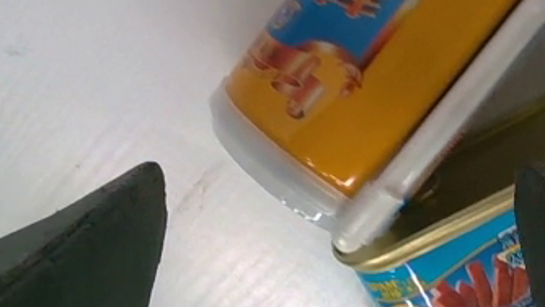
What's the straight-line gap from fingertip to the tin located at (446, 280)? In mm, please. 55
